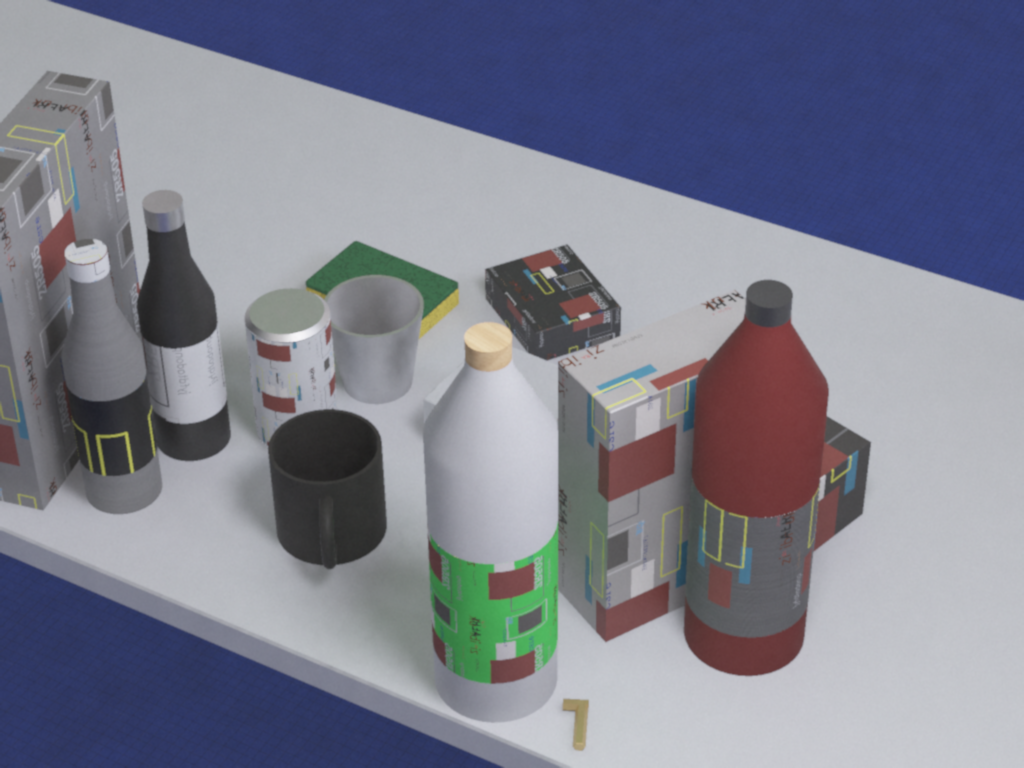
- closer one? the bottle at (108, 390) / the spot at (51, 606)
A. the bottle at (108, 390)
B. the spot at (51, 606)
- A. the bottle at (108, 390)
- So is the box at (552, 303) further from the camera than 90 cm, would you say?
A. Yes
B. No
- A. Yes
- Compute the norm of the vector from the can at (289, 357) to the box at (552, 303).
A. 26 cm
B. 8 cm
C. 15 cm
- A. 26 cm
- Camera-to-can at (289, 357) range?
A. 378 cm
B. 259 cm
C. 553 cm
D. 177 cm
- D. 177 cm
